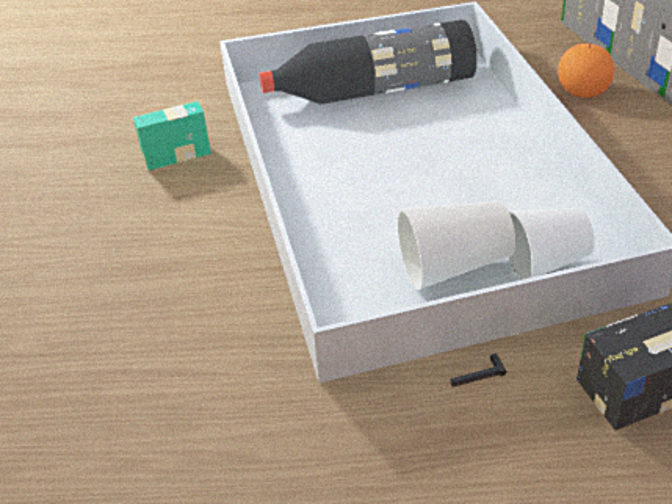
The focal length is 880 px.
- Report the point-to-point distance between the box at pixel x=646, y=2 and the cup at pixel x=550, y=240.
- 49.2 cm
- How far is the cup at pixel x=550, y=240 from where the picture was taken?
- 93.6 cm
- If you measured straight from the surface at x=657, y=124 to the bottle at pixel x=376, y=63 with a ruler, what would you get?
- 40.6 cm
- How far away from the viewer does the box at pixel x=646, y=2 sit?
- 121.4 cm
